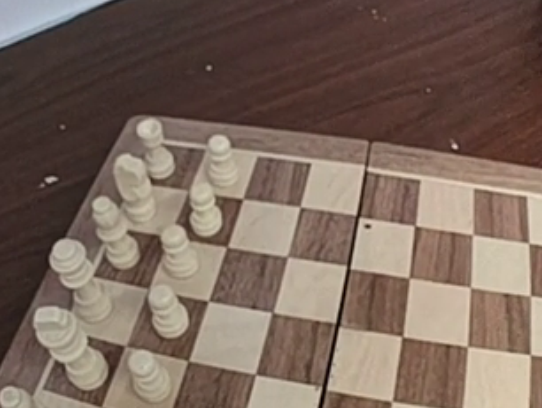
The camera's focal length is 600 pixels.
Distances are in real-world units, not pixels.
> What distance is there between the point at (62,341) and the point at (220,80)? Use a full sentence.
The real-world distance between the point at (62,341) and the point at (220,80) is approximately 244 mm.
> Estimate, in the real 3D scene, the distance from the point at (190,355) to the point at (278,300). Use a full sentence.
Going straight from the point at (190,355) to the point at (278,300) covers 47 mm.
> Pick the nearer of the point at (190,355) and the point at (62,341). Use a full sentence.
Comparing the point at (190,355) with the point at (62,341), the nearer to the camera is the point at (62,341).
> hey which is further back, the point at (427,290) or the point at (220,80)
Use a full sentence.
Comparing how far the point at (427,290) and the point at (220,80) are from the camera, the farther is the point at (220,80).
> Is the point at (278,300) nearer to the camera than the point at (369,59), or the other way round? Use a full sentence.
Looking at the point at (369,59) and the point at (278,300), what sits nearer the lens is the point at (278,300).
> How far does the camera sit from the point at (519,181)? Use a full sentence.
The z-distance from the camera to the point at (519,181) is 305 mm.
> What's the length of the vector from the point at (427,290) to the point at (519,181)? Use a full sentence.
Going straight from the point at (427,290) to the point at (519,181) covers 89 mm.
